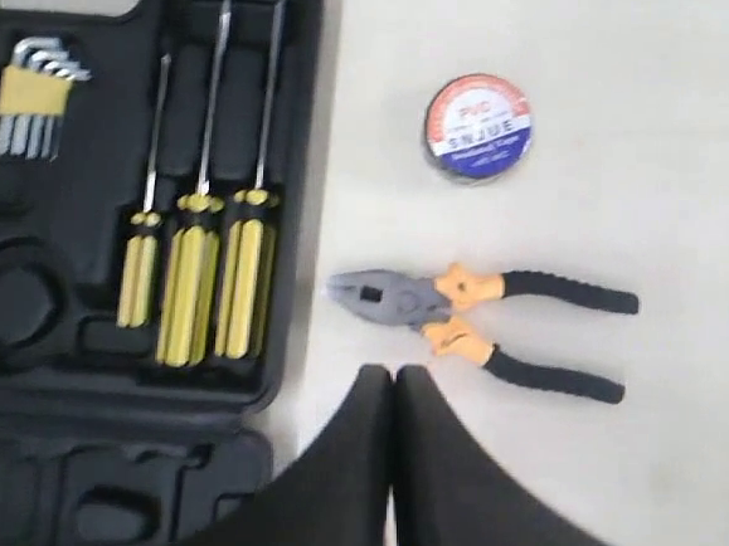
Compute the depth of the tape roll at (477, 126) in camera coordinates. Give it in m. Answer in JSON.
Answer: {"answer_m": 0.301}
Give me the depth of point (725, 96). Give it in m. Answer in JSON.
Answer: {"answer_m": 0.315}
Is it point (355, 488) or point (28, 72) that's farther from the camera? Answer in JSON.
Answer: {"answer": "point (28, 72)"}
